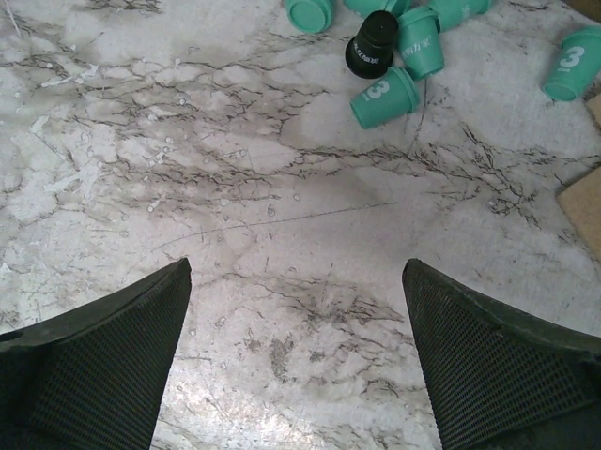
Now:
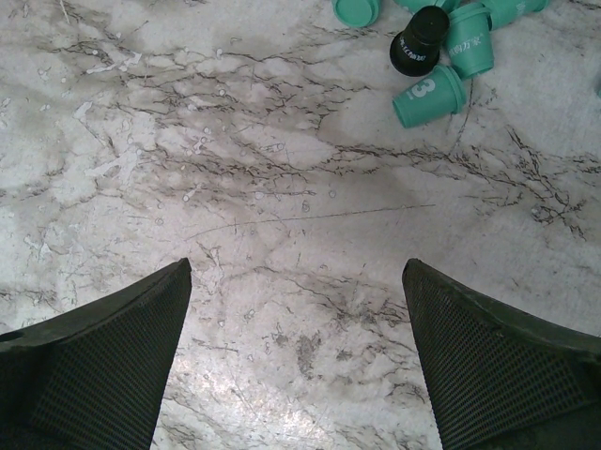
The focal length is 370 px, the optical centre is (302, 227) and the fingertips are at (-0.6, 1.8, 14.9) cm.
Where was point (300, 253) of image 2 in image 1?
[267, 257]
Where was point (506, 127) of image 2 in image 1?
[460, 124]
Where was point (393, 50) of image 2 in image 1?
[349, 54]
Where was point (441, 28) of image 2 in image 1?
[391, 31]
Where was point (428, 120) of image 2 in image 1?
[386, 120]
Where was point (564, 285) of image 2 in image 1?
[524, 273]
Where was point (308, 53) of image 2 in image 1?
[266, 60]
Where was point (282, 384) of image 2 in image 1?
[257, 390]
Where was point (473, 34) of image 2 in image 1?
[422, 36]
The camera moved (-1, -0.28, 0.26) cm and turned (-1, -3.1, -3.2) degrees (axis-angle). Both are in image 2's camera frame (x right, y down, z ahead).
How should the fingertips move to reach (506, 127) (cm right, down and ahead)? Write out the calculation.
In image 1: (460, 124)
Lens distortion: small
Corrected for the turn = (460, 124) rotated by (1, 3.1, 3.2) degrees = (491, 124)
Disparity in x = 491 - 506 = -15 px
Pixels from centre = 491 - 302 = 189 px
Depth = (focal length · move right - pixels from centre · move ahead) / disparity = (370 · (-1) - 189 · 0.26) / (-15) = (-370 - 49.14) / (-15) = -419.14 / (-15) = 27.9 cm
Right of the camera ≈ 15.6 cm
Down from the camera ≈ -7.7 cm
From the fingertips = (right, down, depth) - fingertips = (15.6, -7.7, 27.9) - (-0.6, 1.8, 14.9) = (16.2, -9.5, 13.0) cm
Between the fingers? no
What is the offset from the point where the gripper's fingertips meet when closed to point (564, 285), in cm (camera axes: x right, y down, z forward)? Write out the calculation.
In image 1: (524, 273)
Lens distortion: small, but the parallax is too slight for a reliable depth
Depth by eye ≈ 25.9 cm
Right of the camera ≈ 18.6 cm
Down from the camera ≈ 4.1 cm
From the fingertips = (right, down, depth) - fingertips = (18.6, 4.1, 25.9) - (-0.6, 1.8, 14.9) = (19.2, 2.3, 11.0) cm
Between the fingers? no
